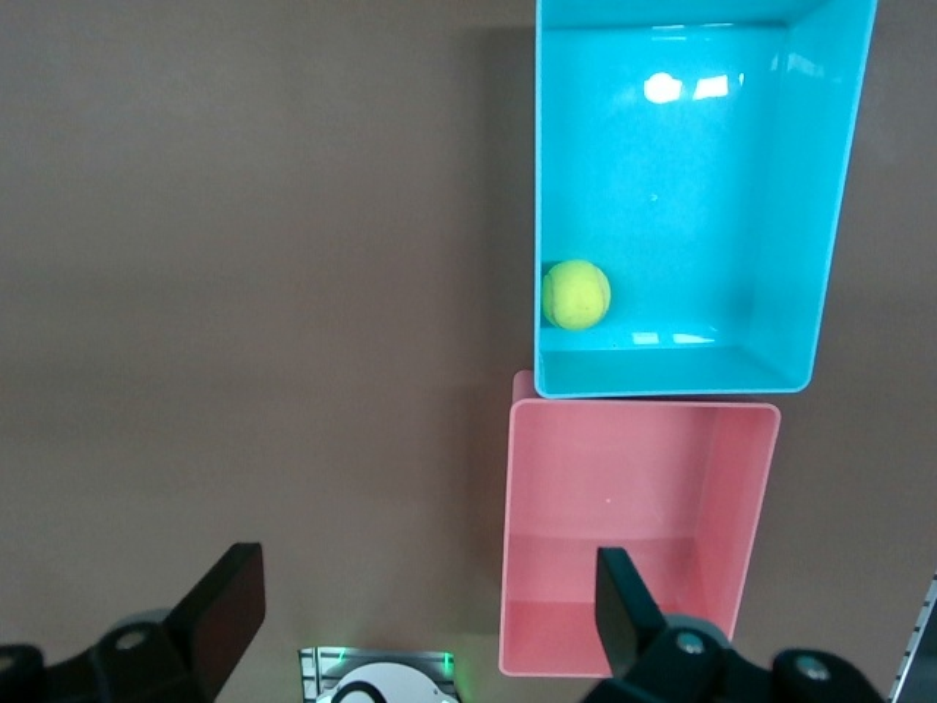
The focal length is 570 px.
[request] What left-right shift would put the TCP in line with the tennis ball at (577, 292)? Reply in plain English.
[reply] Should be 4.3 inches to the right.
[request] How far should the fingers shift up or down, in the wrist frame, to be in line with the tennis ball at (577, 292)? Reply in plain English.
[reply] About 2.9 inches up.
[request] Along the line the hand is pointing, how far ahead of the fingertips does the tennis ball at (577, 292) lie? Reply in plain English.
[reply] Roughly 14.0 inches.
